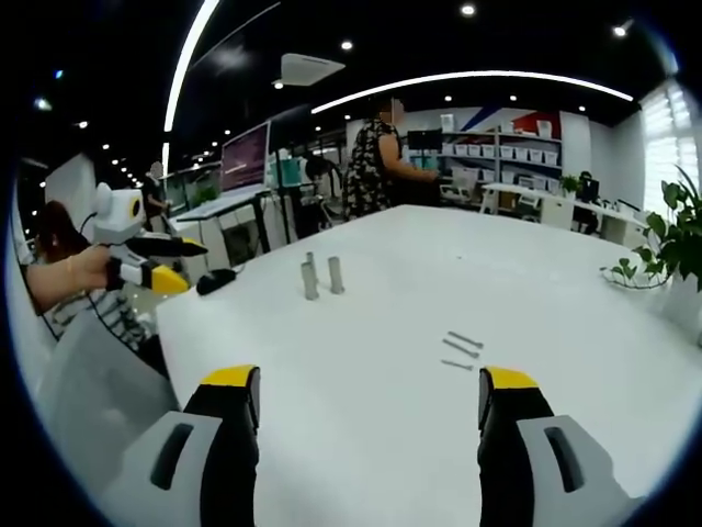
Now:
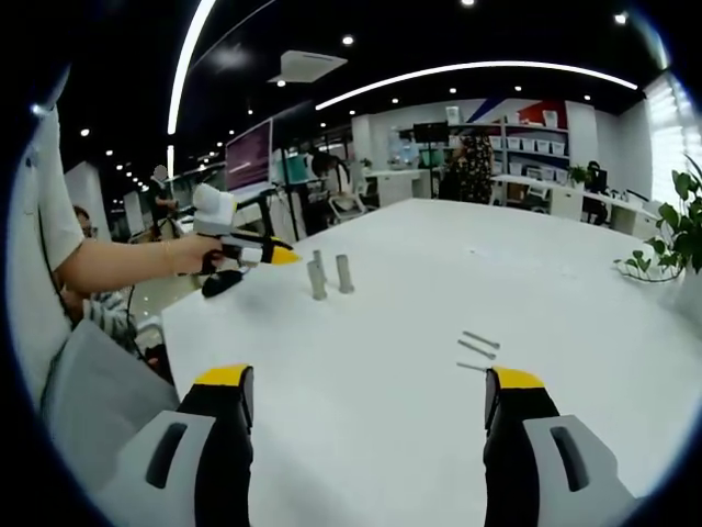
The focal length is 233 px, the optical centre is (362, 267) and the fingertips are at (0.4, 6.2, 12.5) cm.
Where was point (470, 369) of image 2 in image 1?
[454, 367]
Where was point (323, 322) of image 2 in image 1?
[314, 321]
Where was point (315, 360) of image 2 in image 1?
[307, 357]
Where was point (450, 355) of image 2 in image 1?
[435, 354]
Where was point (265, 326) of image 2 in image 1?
[259, 325]
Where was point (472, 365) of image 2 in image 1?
[455, 362]
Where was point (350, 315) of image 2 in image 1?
[341, 315]
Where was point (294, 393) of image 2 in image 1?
[288, 388]
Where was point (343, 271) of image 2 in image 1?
[335, 273]
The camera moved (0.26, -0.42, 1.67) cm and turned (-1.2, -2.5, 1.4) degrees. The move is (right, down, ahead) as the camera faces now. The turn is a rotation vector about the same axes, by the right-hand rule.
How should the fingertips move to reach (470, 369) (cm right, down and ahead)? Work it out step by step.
Match in image 1: (454, 367)
Lens distortion: too large to triangulate
Estimated depth ≈ 21.8 cm
Right of the camera ≈ 11.9 cm
Down from the camera ≈ 11.2 cm
From the fingertips = (right, down, depth) - fingertips = (11.9, 11.2, 21.8) - (0.4, 6.2, 12.5) = (11.5, 5.0, 9.3) cm
Between the fingers? no
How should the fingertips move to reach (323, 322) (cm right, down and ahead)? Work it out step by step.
Match in image 1: (314, 321)
Lens distortion: small
Without the rotation = (314, 321) rotated by (1.2, 2.5, -1.4) degrees = (326, 316)
Disparity in y = 316 - 322 = -6 px, too small to triangulate
Estimated depth ≈ 33.2 cm
Right of the camera ≈ -5.8 cm
Down from the camera ≈ 8.0 cm
From the fingertips = (right, down, depth) - fingertips = (-5.8, 8.0, 33.2) - (0.4, 6.2, 12.5) = (-6.2, 1.8, 20.7) cm
Between the fingers? no
